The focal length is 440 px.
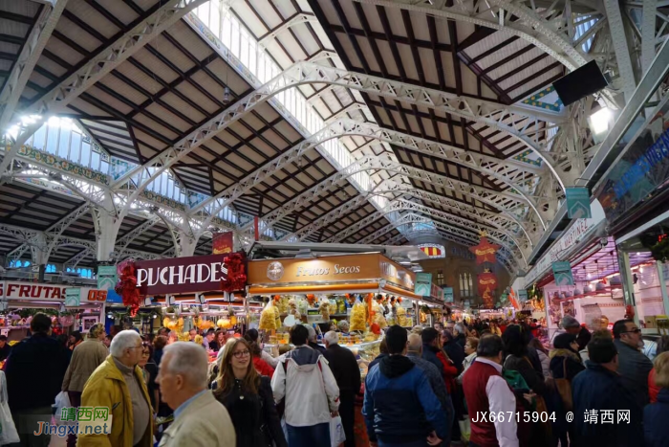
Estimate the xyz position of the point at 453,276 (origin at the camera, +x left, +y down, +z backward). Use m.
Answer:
(-11.82, 5.22, -43.25)

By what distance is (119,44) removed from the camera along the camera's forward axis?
35.9 ft

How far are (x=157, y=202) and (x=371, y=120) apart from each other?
10.6 metres

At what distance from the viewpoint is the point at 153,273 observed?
9055 mm

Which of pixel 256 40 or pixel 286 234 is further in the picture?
pixel 286 234

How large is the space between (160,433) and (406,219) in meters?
33.0

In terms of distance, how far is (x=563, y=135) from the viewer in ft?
36.8

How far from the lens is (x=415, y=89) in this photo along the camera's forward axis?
39.5 feet

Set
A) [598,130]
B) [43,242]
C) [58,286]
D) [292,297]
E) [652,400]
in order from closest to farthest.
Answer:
[652,400] → [598,130] → [292,297] → [58,286] → [43,242]

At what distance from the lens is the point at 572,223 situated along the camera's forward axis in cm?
921

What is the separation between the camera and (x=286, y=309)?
8773 millimetres

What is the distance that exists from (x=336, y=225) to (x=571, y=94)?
25.4 m

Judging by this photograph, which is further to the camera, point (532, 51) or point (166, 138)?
point (166, 138)

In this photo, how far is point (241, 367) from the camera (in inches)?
113

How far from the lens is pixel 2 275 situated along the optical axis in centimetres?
2214

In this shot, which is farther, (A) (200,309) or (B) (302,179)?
(B) (302,179)

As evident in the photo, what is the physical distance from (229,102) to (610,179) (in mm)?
12315

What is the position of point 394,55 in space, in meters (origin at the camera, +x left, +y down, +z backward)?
(-1.51, -4.27, -11.04)

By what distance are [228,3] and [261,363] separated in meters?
12.5

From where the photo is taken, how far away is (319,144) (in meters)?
19.1

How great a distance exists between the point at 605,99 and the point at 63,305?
16.4 m

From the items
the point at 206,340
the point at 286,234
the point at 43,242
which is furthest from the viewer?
the point at 286,234

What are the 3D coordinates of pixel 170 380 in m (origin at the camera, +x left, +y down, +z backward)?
(0.66, 0.63, -1.74)
